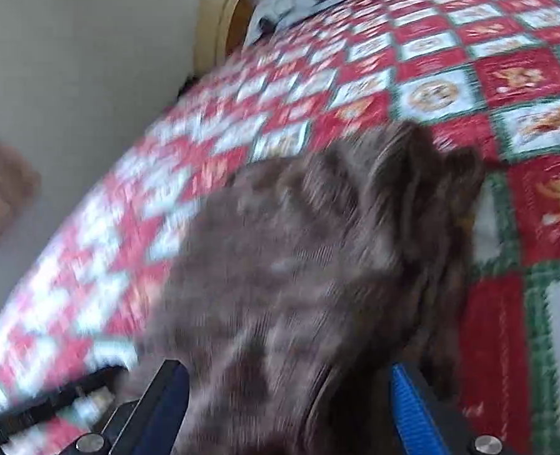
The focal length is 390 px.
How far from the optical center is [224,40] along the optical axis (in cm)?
179.1

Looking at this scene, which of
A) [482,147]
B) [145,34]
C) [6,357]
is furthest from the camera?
[145,34]

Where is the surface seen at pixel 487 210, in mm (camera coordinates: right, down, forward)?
(140, -14, 236)

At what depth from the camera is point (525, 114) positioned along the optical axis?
0.291 metres

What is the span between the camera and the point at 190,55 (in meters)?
1.911

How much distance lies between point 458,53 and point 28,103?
5.657 feet

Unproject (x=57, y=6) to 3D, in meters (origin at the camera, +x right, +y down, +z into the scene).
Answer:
(-1.194, -1.228, 1.576)

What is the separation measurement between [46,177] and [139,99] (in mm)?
728

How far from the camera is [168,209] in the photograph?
1.897ft

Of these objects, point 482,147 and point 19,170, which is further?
point 19,170

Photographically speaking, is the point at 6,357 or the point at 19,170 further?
the point at 19,170

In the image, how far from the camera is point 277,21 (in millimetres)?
1412

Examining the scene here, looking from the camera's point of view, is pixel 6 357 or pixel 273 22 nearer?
pixel 6 357

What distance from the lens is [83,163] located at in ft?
5.333

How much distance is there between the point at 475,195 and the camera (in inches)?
9.71

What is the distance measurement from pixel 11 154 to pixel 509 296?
1.665 metres

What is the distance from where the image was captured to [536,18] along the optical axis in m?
0.446

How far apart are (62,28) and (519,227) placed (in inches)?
85.72

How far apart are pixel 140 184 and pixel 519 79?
2.347ft

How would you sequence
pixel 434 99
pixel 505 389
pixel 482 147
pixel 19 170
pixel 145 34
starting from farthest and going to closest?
1. pixel 145 34
2. pixel 19 170
3. pixel 434 99
4. pixel 482 147
5. pixel 505 389

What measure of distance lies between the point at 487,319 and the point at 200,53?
6.671ft

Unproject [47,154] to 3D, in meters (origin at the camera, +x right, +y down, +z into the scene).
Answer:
(-1.036, -0.352, 1.484)

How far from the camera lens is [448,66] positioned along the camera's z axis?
44.4cm
